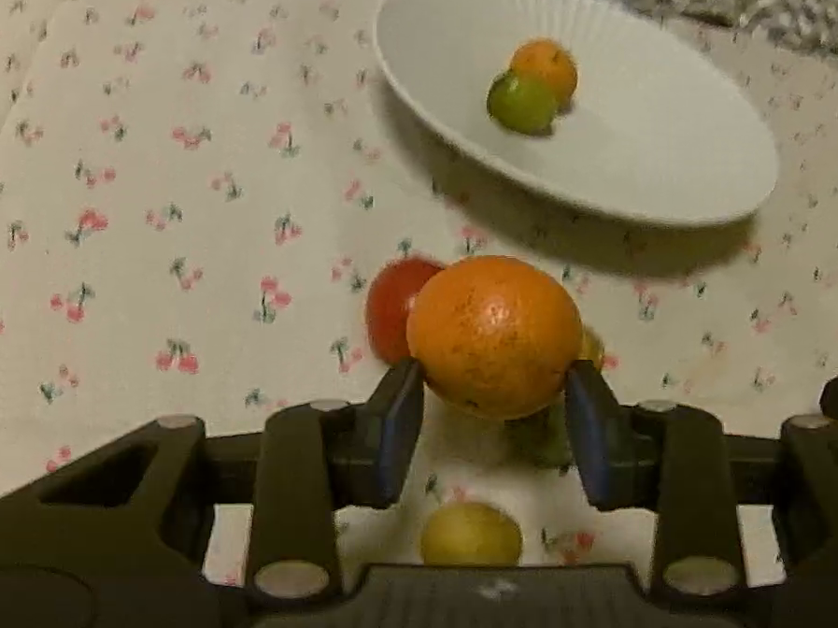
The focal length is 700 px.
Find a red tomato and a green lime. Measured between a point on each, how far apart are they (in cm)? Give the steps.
Red tomato: pixel (392, 292), depth ~ 21.6 cm
Green lime: pixel (522, 103), depth ~ 33.0 cm
Offset in the image plane ~ 9.0 cm
Depth offset = 33.0 - 21.6 = 11.4 cm
Straight-line distance = sqrt(offset in the image plane**2 + depth offset**2) = sqrt(9.0**2 + 11.4**2) = 14.5 cm
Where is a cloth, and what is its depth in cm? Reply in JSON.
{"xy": [55, 208], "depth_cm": 22.4}
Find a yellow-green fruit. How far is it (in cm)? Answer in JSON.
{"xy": [465, 533], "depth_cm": 16.7}
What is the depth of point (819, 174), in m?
0.43
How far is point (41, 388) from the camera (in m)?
0.17
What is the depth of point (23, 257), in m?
0.20
